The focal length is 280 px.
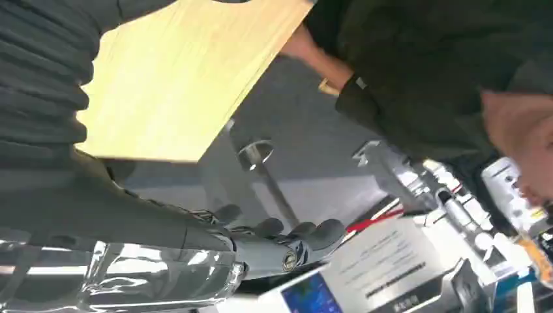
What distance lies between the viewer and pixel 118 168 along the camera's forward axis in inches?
66.64

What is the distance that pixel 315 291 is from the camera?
736.5 centimetres

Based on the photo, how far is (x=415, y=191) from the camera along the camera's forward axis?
295.7 cm

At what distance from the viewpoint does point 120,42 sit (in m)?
0.378

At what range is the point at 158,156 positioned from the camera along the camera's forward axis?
590 millimetres

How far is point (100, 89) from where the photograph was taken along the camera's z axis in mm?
412
